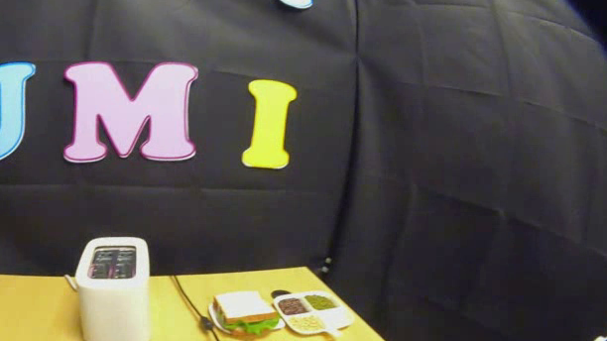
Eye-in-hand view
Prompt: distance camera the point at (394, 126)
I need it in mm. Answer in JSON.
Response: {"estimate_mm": 1070}

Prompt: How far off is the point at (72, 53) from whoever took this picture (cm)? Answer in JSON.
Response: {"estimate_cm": 63.4}

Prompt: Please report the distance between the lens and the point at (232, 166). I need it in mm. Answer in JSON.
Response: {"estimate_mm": 931}

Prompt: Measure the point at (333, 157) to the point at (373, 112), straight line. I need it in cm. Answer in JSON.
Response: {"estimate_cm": 23.6}

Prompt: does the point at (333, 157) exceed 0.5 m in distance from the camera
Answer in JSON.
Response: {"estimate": true}

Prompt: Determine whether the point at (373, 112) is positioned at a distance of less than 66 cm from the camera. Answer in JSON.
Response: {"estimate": false}

